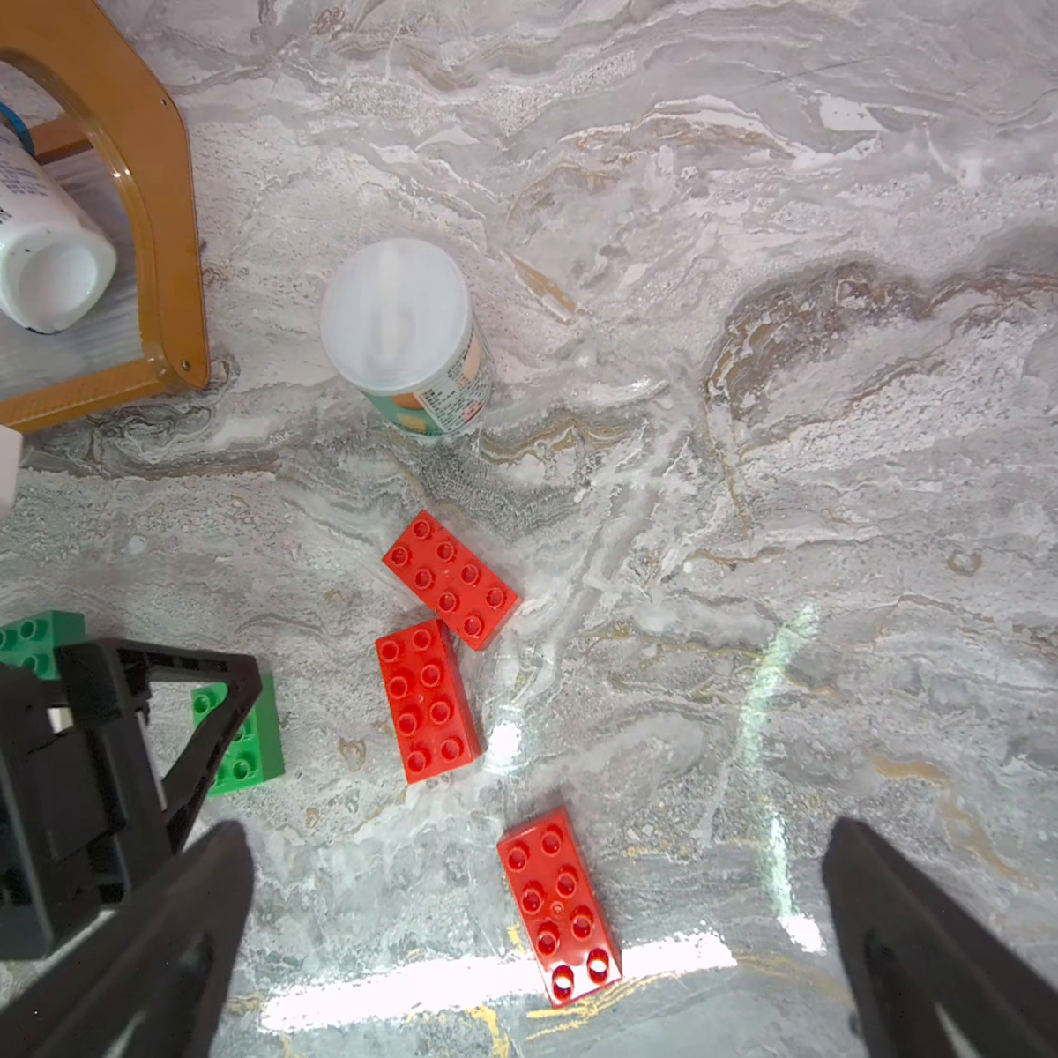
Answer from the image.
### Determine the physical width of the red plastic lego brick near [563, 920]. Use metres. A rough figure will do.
0.03

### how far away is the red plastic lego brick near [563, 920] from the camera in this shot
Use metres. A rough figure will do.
0.25

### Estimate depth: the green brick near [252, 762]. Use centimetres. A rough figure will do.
28

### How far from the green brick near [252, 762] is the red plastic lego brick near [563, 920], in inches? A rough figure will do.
6

